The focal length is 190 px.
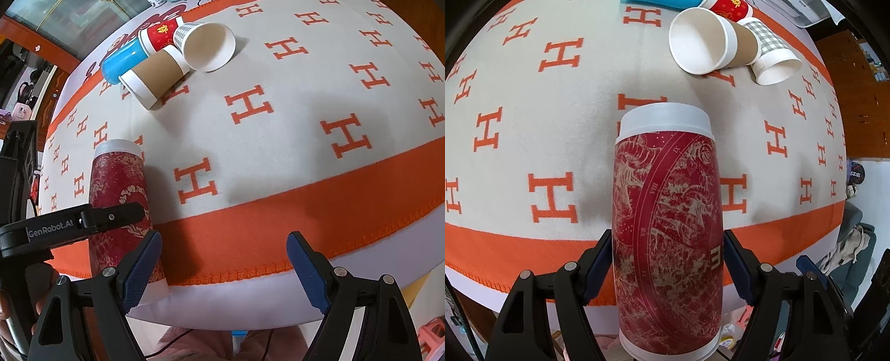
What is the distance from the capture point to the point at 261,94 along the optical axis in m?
0.200

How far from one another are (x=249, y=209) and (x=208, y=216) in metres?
0.044

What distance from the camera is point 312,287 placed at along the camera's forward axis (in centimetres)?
7.4

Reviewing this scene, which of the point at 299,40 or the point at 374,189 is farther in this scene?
the point at 299,40

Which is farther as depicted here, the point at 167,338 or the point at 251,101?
the point at 167,338

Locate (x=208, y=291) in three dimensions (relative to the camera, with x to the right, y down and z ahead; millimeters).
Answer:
(-16, 122, 179)

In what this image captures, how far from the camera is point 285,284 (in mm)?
155

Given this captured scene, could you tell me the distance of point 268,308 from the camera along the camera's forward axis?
0.511 ft

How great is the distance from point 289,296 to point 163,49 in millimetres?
334

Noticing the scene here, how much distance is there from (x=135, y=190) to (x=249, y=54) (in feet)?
0.751

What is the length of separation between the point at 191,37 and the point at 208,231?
9.05 inches

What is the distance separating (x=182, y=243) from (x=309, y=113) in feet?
0.659

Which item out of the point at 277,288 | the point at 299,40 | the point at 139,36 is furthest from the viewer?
the point at 139,36

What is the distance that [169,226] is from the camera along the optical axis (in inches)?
8.19

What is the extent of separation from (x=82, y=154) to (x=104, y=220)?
0.985 feet

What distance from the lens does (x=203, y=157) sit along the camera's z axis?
0.209m

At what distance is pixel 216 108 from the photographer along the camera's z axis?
0.216 m

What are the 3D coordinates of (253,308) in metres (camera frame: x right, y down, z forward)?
(0.033, 0.134, 0.160)

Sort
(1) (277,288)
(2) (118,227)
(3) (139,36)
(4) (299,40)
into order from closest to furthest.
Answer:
(2) (118,227)
(1) (277,288)
(4) (299,40)
(3) (139,36)

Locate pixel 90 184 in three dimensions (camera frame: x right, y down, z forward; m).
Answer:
(-0.142, 0.002, 0.165)

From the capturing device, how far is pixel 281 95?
19.2cm

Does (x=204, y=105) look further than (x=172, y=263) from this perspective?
Yes

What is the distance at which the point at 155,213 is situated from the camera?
0.218 meters
